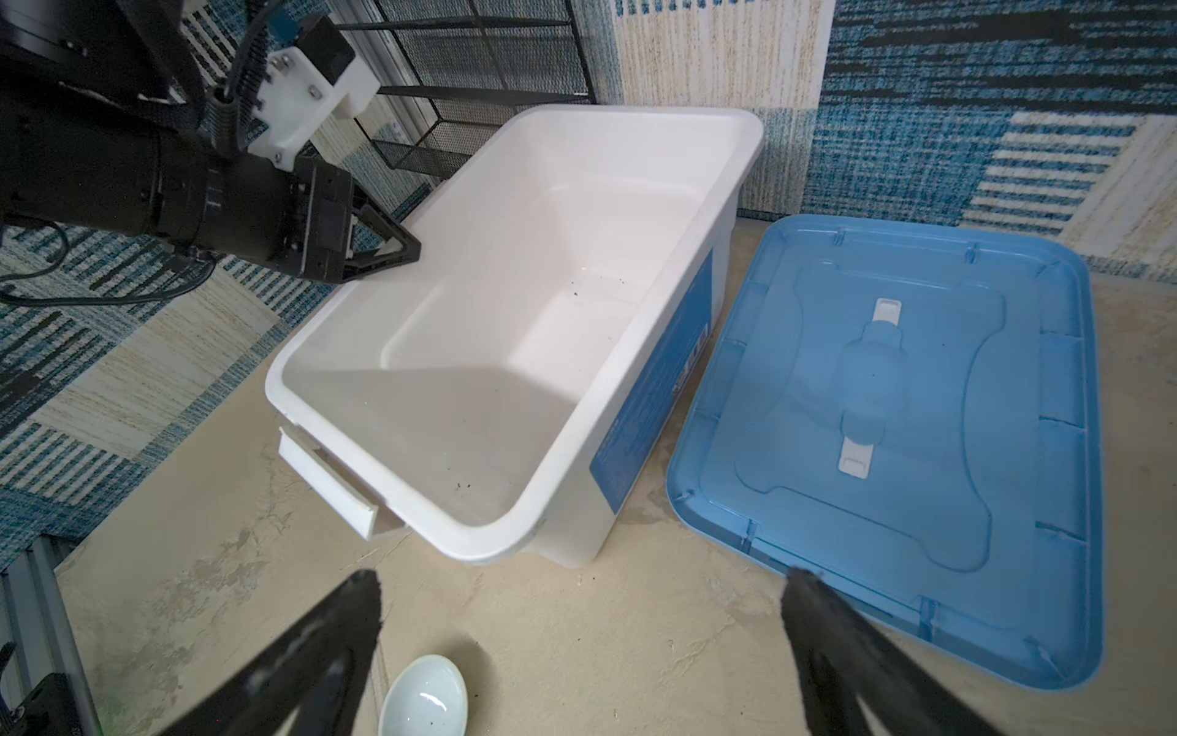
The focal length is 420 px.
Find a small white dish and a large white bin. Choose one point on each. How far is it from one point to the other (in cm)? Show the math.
Small white dish: pixel (426, 703), depth ≈ 29.6 cm
Large white bin: pixel (460, 374), depth ≈ 39.4 cm
Offset across the image ≈ 21.8 cm
Depth offset = 39.4 − 29.6 = 9.8 cm
Straight-line distance = √(offset across the image² + depth offset²) = √(21.8² + 9.8²) = 23.9 cm
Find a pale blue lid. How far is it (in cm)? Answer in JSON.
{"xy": [889, 451], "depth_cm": 30.5}
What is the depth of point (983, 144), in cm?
34.6
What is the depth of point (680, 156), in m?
0.34
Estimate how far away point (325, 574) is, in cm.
38.2
